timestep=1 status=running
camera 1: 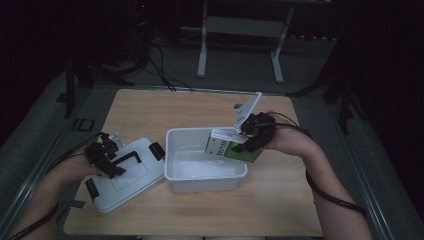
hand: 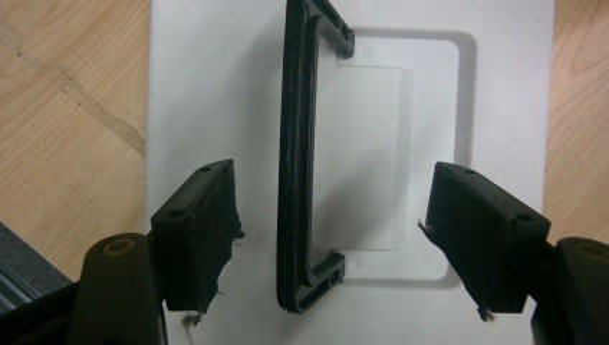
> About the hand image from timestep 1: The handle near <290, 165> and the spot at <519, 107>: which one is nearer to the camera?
Of the handle near <290, 165> and the spot at <519, 107>, the shallower in depth is the handle near <290, 165>.
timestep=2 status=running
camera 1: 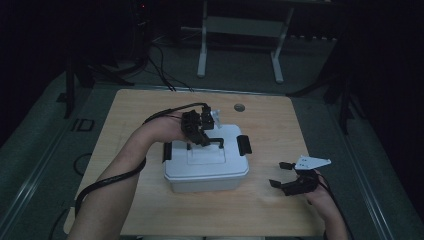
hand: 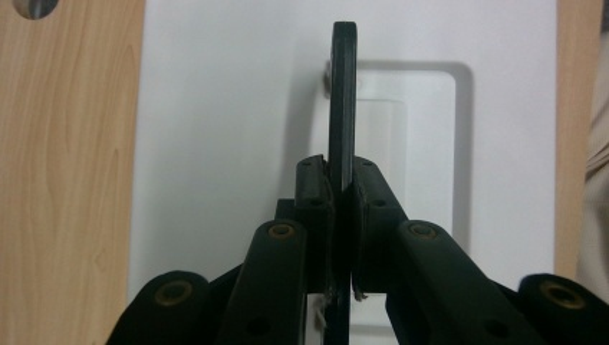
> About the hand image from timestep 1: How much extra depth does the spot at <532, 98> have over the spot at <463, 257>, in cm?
The distance from the camera to the spot at <532, 98> minus the distance to the spot at <463, 257> comes out to 5.5 cm.
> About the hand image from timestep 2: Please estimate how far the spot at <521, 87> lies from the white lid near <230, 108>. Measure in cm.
The estimated distance from the white lid near <230, 108> to the spot at <521, 87> is 25.3 cm.
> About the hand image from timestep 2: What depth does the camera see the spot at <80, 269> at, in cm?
The camera is separated from the spot at <80, 269> by 28.6 cm.
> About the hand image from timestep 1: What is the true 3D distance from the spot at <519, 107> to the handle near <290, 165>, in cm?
A string stretched from the spot at <519, 107> to the handle near <290, 165> would measure 11.2 cm.
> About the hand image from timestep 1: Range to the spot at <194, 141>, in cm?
The z-distance from the camera to the spot at <194, 141> is 14.5 cm.
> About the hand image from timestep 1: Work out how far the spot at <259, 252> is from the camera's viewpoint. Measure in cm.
The camera sees the spot at <259, 252> at a depth of 14.8 cm.
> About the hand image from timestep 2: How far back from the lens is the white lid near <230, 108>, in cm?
The white lid near <230, 108> is at a depth of 28.1 cm.
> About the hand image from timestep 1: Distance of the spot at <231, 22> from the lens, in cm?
The spot at <231, 22> lies at roughly 14.3 cm from the camera.
